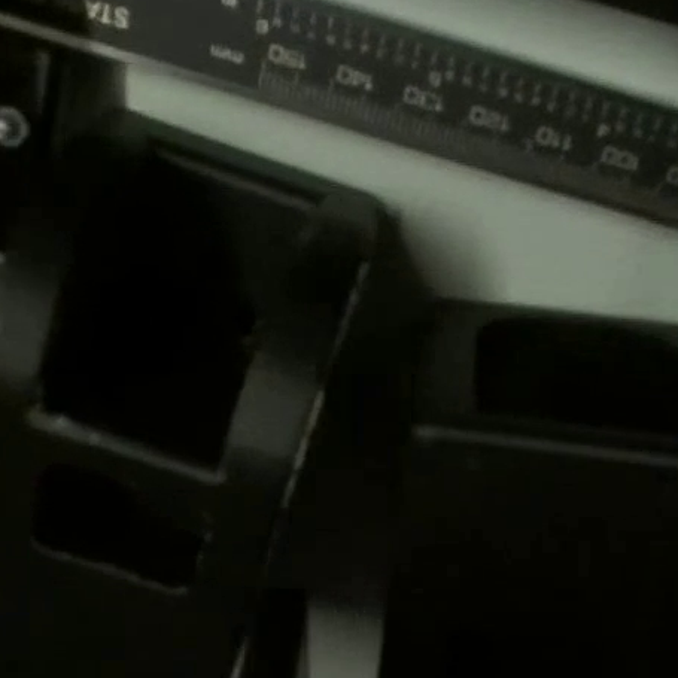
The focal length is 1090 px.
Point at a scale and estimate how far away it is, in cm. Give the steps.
Position in the image: (142, 6)
Edge pixels: (380, 137), (412, 28)
Size in pixels = √((412 − 380)² + (137 − 28)²) = 114 px
Physical size ≈ 1.5 cm
Depth = focal length × physical size / size in pixels = 1090 × 1.5 / 114 = 14.3 cm
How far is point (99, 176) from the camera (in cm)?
14.3
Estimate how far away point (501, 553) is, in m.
0.15
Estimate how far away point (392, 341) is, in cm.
18.3
